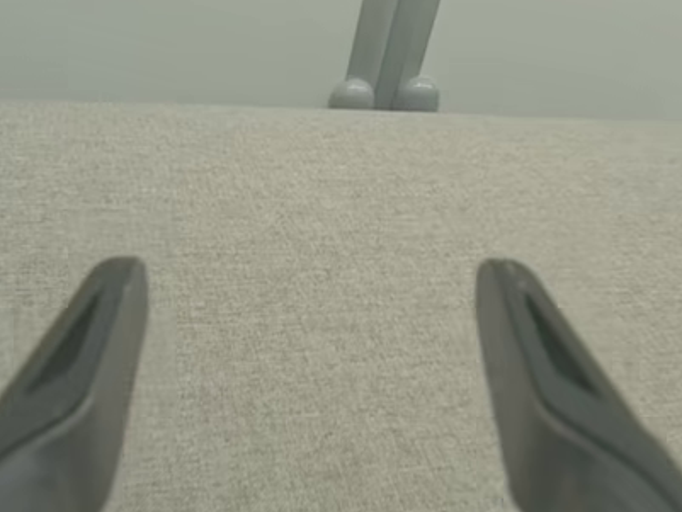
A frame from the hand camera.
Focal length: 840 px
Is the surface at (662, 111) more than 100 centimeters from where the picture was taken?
Nope.
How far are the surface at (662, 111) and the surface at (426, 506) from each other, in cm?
73 centimeters.
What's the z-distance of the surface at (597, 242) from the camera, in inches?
13 inches.
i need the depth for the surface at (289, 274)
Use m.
0.27 meters.
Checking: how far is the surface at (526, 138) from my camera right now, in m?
0.41 meters.
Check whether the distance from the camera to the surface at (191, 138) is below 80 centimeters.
Yep.
